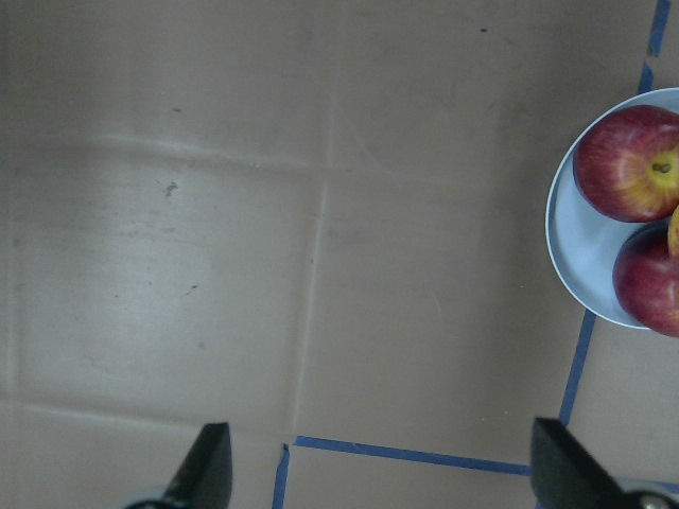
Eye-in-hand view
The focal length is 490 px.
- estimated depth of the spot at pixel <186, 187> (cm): 39
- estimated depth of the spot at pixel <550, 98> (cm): 37
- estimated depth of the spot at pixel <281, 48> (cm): 37
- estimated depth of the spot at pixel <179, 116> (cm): 38
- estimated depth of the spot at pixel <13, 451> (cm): 44
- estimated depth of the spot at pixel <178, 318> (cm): 41
